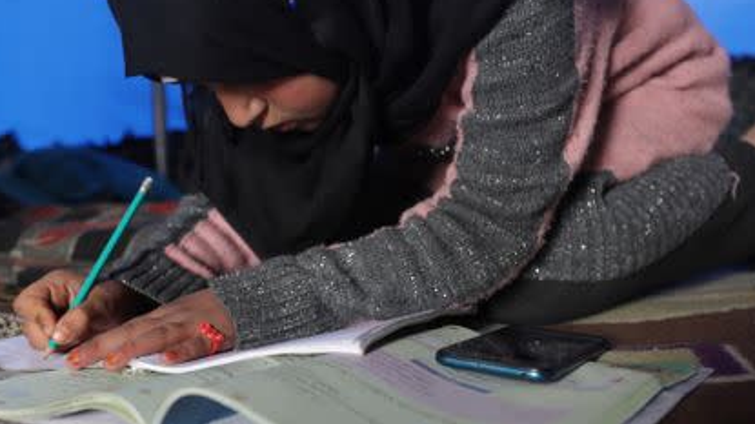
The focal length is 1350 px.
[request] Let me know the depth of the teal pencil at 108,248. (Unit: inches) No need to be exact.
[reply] 40 in
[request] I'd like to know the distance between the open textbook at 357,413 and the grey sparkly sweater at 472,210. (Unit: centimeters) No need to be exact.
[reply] 29 cm
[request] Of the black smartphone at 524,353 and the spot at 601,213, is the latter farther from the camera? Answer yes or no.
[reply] yes
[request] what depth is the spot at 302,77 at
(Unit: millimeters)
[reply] 1021 mm
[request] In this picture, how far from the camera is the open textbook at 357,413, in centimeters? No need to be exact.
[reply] 78 cm
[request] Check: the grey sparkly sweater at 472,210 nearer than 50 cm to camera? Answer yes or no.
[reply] no
